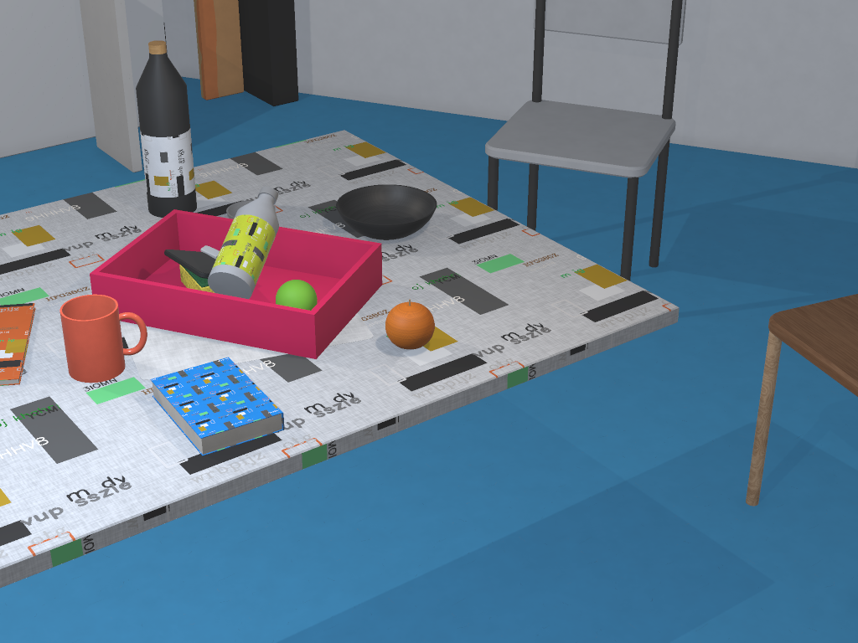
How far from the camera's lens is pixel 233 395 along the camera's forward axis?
188.4 cm

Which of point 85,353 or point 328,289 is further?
point 328,289

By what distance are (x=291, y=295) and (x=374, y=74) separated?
128.76 inches

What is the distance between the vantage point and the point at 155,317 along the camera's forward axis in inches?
82.74

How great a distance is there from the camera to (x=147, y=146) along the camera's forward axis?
7.927ft

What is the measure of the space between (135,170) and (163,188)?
7.511ft

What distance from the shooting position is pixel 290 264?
227.6cm

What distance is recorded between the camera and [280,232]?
2254 mm

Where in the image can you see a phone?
[193,261]

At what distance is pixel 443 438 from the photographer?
10.599ft

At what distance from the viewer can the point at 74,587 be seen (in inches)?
108.33

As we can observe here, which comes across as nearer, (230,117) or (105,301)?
(105,301)

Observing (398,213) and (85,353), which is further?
(398,213)

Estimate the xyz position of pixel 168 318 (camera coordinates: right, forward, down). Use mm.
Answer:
(-398, 2093, -4)

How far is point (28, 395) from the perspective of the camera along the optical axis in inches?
76.25

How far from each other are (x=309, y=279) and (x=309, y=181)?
423 mm

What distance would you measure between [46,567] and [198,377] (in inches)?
15.09

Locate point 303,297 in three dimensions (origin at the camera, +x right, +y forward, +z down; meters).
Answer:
(-0.191, 2.089, -0.036)
